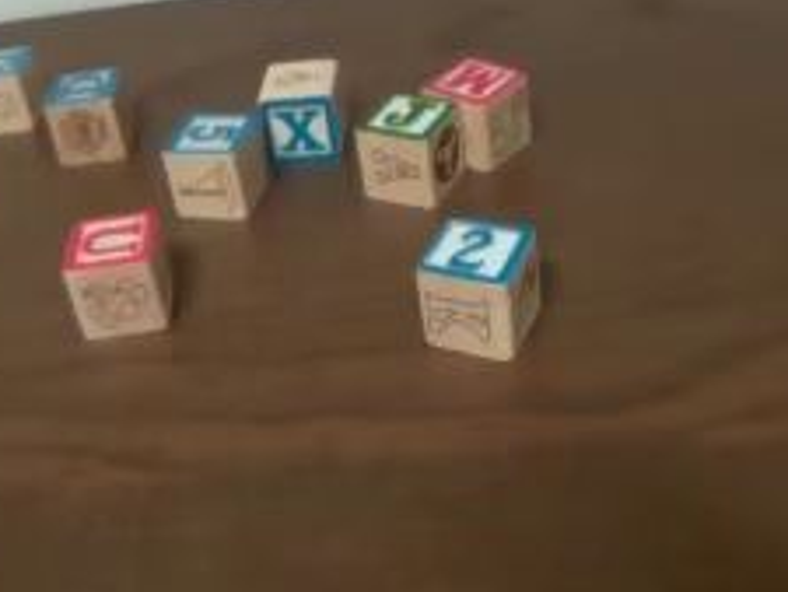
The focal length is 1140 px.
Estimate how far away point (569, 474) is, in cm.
30.6
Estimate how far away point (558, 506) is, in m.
0.298
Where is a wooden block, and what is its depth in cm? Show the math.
Location: (481, 257)
Edge pixels: (478, 222), (478, 355)
Size in pixels = 355 − 222 = 133 px
Actual size ≈ 4.1 cm
Depth = focal length × actual size ÷ size in pixels = 1140 × 4.1 ÷ 133 = 35.1 cm
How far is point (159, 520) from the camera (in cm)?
31.8
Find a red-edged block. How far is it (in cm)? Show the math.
Location: (117, 239)
Edge pixels: (69, 248), (155, 235)
Size in pixels = √((155 − 69)² + (248 − 235)²) = 87 px
Actual size ≈ 3.0 cm
Depth = focal length × actual size ÷ size in pixels = 1140 × 3.0 ÷ 87 = 39.3 cm
